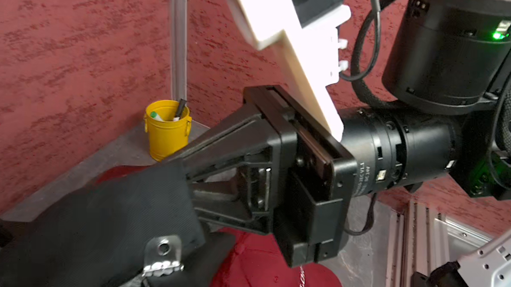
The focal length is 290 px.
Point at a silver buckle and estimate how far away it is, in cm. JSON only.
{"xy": [163, 257], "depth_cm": 13.7}
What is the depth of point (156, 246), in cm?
13.8
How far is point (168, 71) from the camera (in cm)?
85.2
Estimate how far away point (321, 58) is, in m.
0.144
